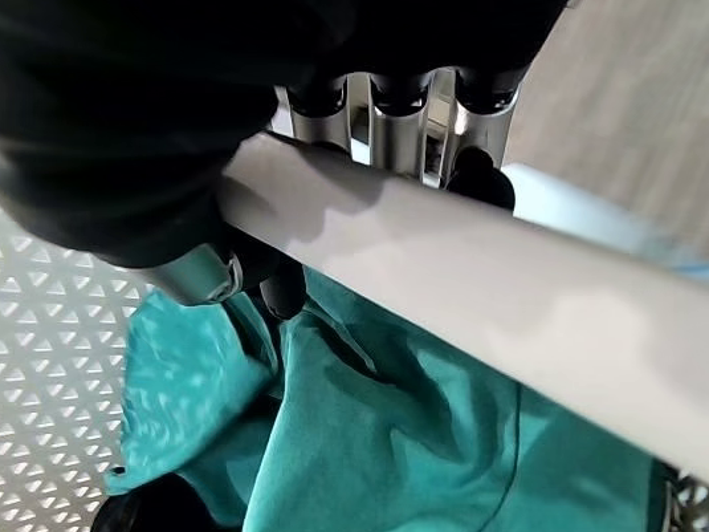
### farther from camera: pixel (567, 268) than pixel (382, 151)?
no

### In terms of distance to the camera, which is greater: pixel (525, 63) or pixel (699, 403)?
pixel (525, 63)

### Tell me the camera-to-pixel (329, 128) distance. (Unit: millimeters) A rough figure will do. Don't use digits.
one hundred sixteen millimetres

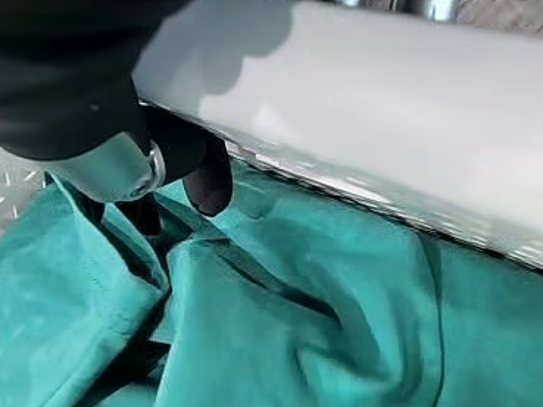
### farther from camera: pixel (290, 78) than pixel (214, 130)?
no

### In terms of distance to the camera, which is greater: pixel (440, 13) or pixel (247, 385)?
pixel (247, 385)

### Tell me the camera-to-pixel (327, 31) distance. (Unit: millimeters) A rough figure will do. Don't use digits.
seventy-nine millimetres

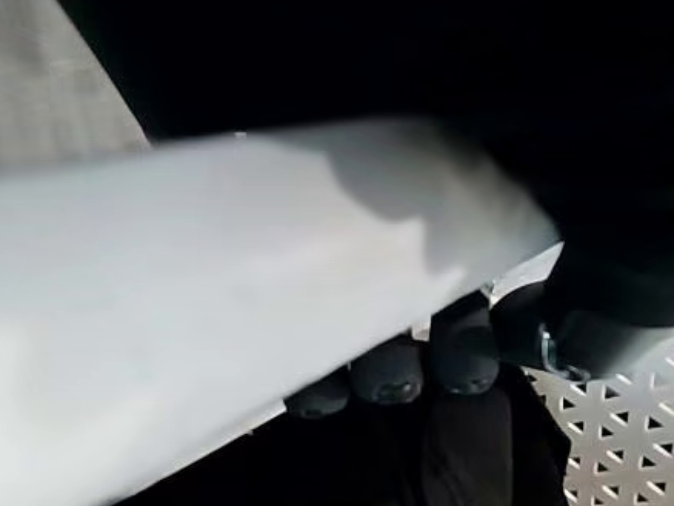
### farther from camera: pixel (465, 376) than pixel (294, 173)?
yes

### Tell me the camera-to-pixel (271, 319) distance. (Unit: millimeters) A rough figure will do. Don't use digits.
sixty-three millimetres

